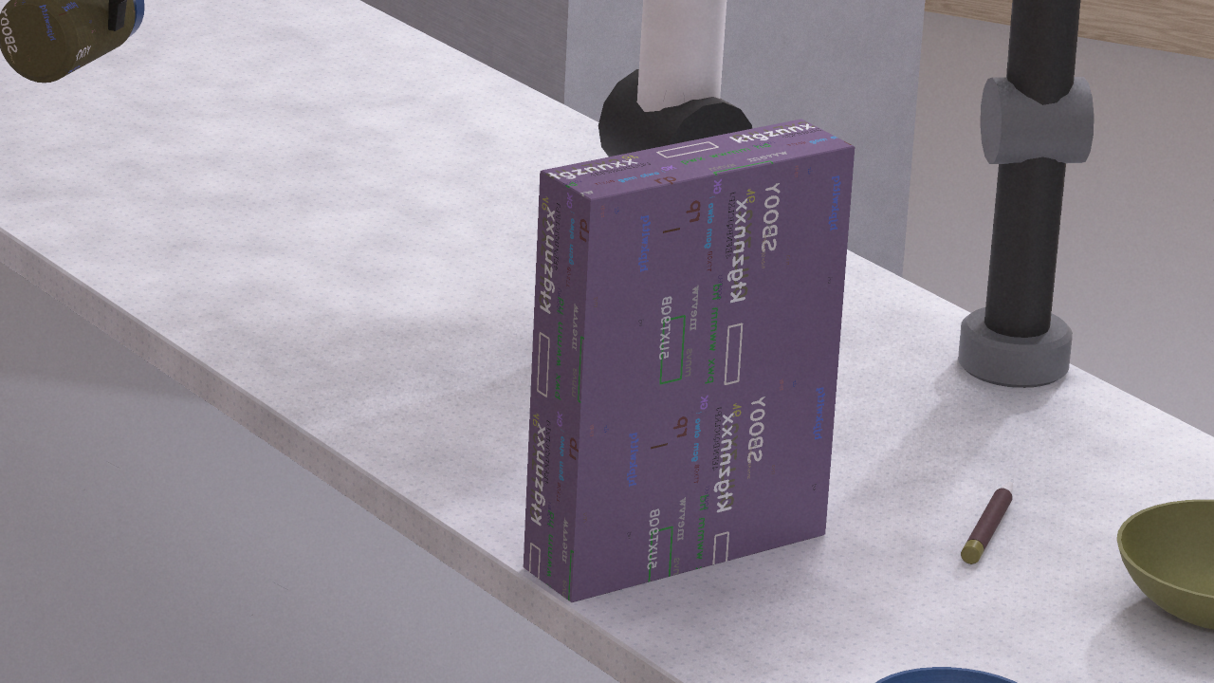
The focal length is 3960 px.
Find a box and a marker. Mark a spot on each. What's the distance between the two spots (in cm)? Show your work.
Box: pixel (685, 355), depth ≈ 258.3 cm
Marker: pixel (987, 524), depth ≈ 271.4 cm
Difference in the image plane ≈ 24.0 cm
Depth difference = 271.4 - 258.3 = 13.1 cm
Straight-line distance = √(difference in the image plane² + depth difference²) = √(24.0² + 13.1²) = 27.3 cm
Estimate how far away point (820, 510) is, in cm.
270.5
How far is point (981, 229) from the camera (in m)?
4.98
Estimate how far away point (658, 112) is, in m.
2.94
